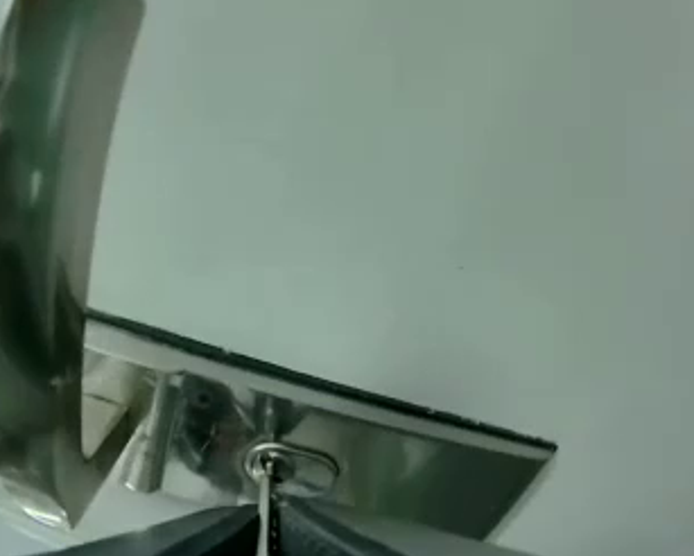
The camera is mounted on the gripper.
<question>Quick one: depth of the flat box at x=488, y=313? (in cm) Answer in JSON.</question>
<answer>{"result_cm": null}</answer>
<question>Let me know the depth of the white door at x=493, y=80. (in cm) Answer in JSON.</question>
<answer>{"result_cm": 14.0}</answer>
